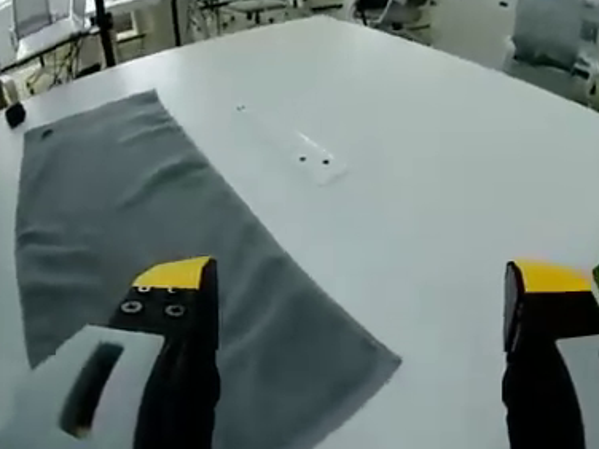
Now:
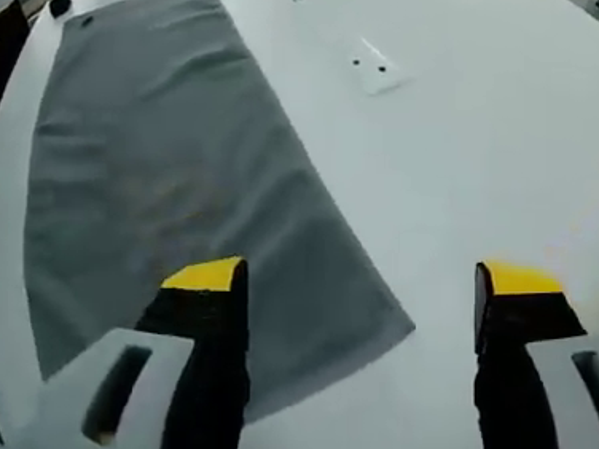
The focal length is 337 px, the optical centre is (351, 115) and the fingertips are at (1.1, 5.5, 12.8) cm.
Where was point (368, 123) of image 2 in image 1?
[324, 209]
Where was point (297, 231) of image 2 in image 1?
[281, 308]
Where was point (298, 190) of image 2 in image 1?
[276, 273]
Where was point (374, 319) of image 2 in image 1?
[365, 361]
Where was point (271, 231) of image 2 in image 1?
[259, 313]
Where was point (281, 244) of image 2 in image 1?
[271, 319]
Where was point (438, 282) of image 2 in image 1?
[417, 322]
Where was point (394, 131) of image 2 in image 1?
[347, 212]
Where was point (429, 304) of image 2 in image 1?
[412, 343]
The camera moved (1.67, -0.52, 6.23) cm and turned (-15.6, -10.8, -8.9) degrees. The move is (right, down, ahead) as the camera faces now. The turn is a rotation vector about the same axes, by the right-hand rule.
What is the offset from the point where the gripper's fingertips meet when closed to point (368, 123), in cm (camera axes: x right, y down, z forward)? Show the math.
Match in image 1: (324, 209)
Lens distortion: too large to triangulate
Depth ≈ 35.4 cm
Right of the camera = (x - centre x) × depth / focal length = (368 - 351) × 35.4 / 337 = 1.8 cm
Down from the camera = (y - centre y) × depth / focal length = (123 - 115) × 35.4 / 337 = 0.8 cm
From the fingertips = (right, down, depth) - fingertips = (1.8, 0.8, 35.4) - (1.1, 5.5, 12.8) = (0.7, -4.7, 22.6) cm
Between the fingers? no
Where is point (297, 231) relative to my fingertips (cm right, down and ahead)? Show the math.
Match in image 1: (281, 308)
Lens distortion: too large to triangulate
Depth ≈ 26.5 cm
Right of the camera ≈ -4.5 cm
Down from the camera ≈ 9.6 cm
From the fingertips = (right, down, depth) - fingertips = (-4.5, 9.6, 26.5) - (1.1, 5.5, 12.8) = (-5.6, 4.1, 13.7) cm
Between the fingers? no
